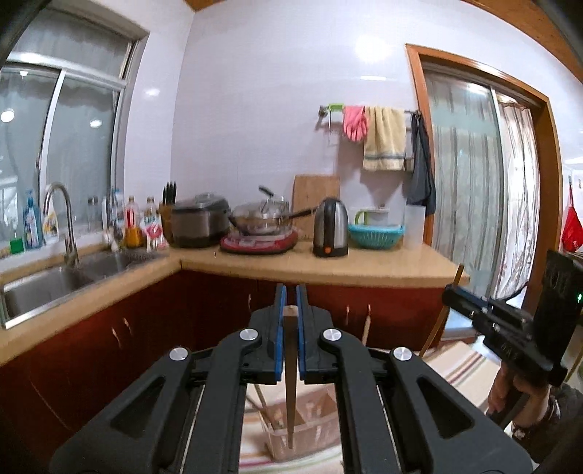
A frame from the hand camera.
### Let me know the length of the kettle.
A. 101.4 cm B. 10.8 cm C. 48.1 cm D. 22.8 cm
D

